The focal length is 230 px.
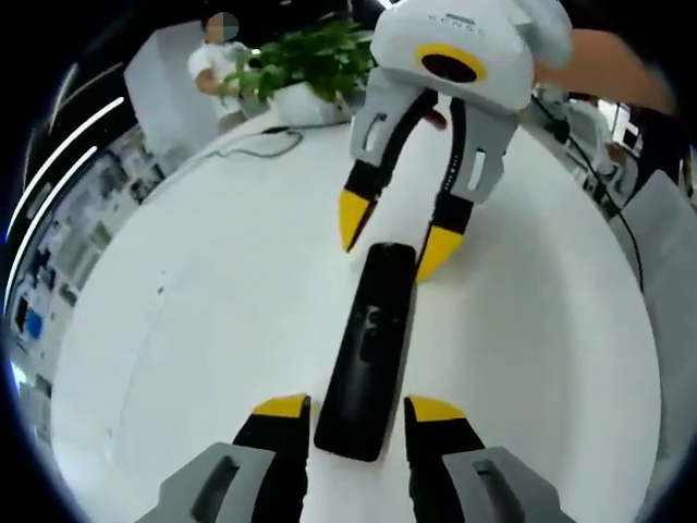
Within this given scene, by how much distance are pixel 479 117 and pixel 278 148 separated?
44.1 cm

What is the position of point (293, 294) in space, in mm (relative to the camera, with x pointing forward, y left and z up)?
(180, 53, -11)

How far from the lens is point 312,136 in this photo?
1.394ft

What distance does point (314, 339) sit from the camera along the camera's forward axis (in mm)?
155

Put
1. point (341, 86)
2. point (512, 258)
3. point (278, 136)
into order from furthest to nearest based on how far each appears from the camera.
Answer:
point (278, 136), point (341, 86), point (512, 258)

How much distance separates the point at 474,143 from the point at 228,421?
0.782 ft

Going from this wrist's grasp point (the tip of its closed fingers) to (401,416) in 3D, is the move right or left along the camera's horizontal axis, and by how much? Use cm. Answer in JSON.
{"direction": "right", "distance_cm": 2.7}

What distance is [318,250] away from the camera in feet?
0.675

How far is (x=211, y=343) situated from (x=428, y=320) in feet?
0.570

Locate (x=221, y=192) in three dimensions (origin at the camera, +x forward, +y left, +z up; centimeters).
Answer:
(32.8, 24.0, 15.3)

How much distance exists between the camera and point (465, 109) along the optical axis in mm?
92

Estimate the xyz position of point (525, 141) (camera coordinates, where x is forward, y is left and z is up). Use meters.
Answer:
(0.352, -0.379, 0.319)

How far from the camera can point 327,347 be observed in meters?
0.151

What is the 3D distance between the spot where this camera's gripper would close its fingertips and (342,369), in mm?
7

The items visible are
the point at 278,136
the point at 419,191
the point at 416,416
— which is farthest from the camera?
the point at 278,136

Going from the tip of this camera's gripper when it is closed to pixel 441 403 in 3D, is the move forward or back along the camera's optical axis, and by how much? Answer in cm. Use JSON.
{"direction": "back", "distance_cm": 3.8}

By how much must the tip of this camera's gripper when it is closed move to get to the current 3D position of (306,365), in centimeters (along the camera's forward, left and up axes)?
(2.0, 3.3, -0.6)

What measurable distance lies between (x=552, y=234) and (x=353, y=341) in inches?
9.35

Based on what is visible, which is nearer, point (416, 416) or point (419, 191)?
point (416, 416)

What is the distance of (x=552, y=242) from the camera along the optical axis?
0.178 metres

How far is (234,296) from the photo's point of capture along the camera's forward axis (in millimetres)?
186

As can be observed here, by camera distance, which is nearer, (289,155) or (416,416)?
(416,416)

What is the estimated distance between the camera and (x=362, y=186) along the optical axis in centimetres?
13.4

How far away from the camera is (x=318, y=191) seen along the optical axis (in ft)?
0.885

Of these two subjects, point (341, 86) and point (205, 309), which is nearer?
point (205, 309)

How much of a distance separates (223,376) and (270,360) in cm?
4.4

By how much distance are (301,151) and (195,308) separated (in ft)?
1.083
